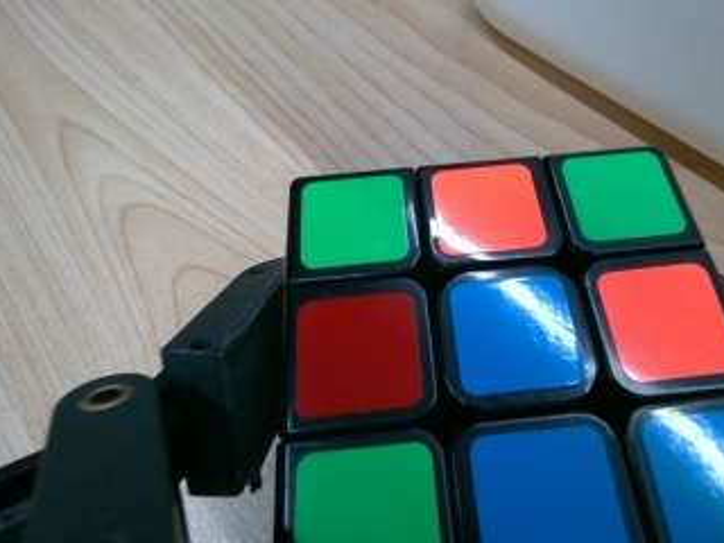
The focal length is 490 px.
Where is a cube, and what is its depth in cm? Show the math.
Pixel: (498, 340)
Endpoints: (444, 344), (586, 332)
Span in pixels = √((586 - 444)² + (344 - 332)²) = 143 px
Real span ≈ 1.7 cm
Distance from the camera = focal length × real span / span in pixels = 490 × 1.7 / 143 = 5.8 cm
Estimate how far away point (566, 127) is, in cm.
15.3
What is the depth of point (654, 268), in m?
0.061
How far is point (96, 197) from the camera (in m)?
0.142
